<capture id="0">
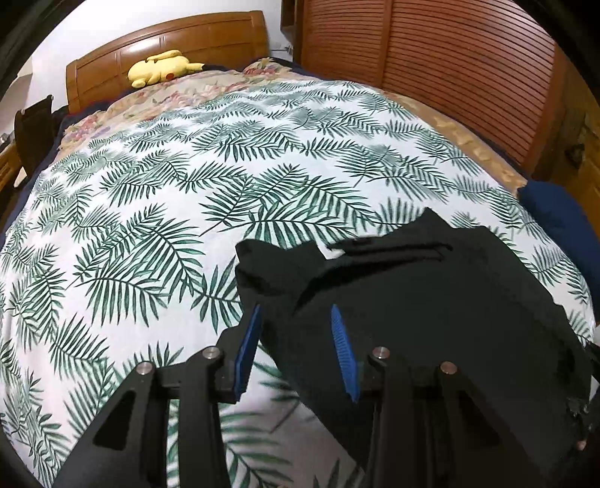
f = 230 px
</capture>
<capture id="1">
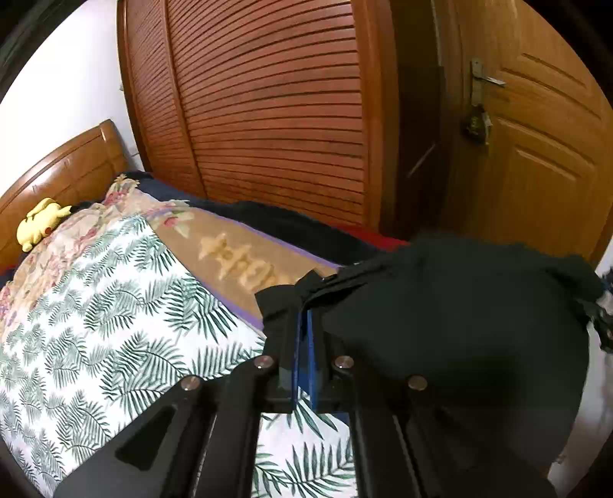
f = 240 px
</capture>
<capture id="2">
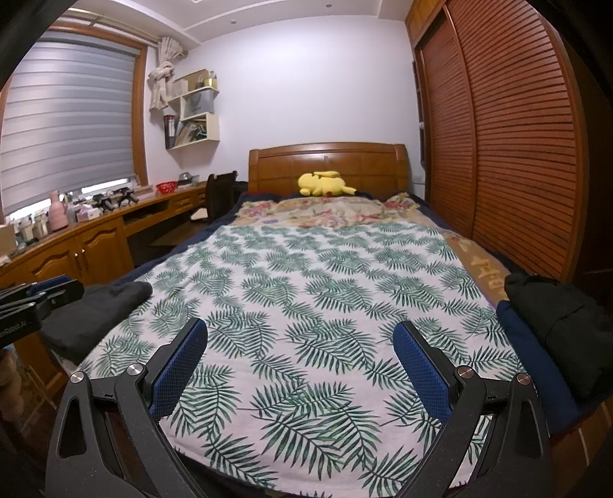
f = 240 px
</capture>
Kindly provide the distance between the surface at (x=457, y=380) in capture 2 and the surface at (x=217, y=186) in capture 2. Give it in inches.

65.0

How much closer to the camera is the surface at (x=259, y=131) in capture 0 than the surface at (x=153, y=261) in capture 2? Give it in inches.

19.9

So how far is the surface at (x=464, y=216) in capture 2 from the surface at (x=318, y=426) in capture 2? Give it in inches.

48.2

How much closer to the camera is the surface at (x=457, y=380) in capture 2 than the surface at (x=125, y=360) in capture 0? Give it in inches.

3.2

